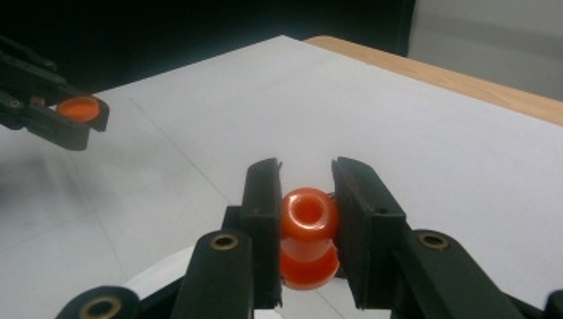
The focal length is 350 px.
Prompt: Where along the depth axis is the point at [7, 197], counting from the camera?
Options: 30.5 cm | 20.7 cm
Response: 30.5 cm

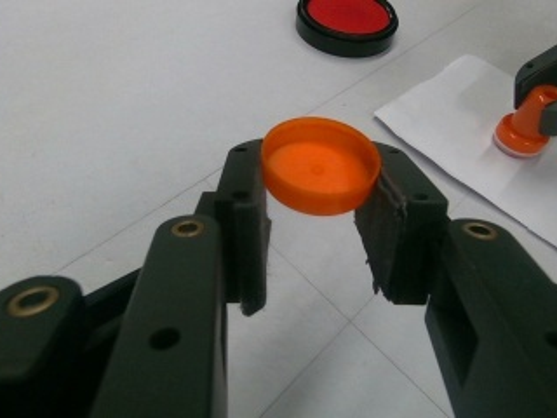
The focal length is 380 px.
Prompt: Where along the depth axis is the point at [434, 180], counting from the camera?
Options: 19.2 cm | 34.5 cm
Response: 19.2 cm

